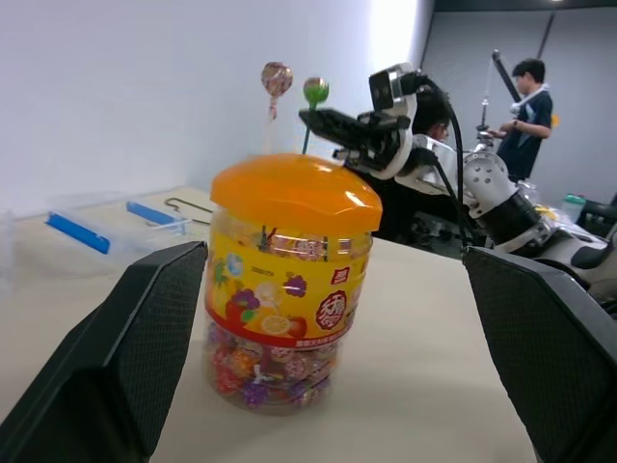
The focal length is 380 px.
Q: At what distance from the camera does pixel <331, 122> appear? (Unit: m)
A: About 0.356 m from the camera.
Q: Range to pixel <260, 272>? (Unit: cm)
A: That's 25.2 cm.
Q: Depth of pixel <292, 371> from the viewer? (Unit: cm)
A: It's 29.4 cm away.
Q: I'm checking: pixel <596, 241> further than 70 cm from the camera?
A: no
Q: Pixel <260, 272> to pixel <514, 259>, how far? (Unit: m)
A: 0.186 m or so.
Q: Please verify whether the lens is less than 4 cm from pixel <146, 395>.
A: no
